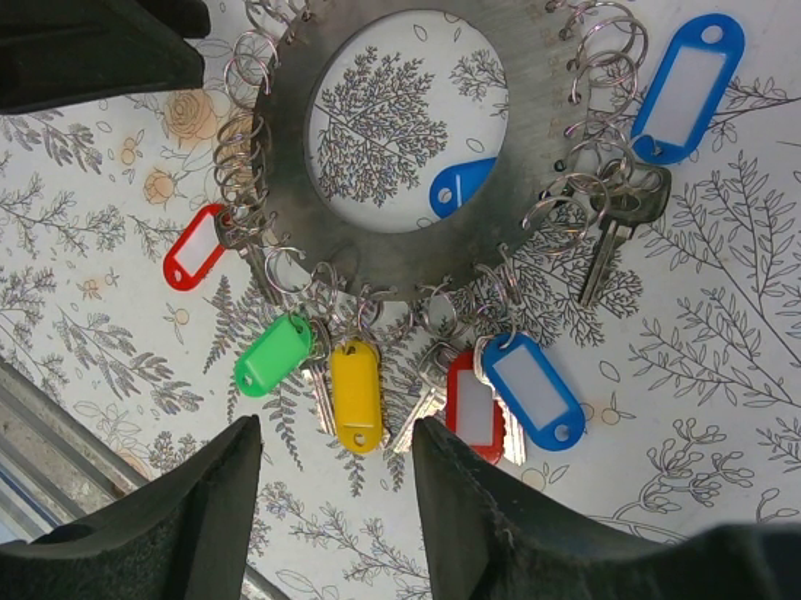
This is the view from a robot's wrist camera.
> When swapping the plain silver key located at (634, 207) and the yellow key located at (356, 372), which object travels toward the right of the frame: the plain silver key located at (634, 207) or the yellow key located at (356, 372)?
The yellow key.
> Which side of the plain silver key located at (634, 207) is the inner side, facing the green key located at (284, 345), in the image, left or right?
Left.
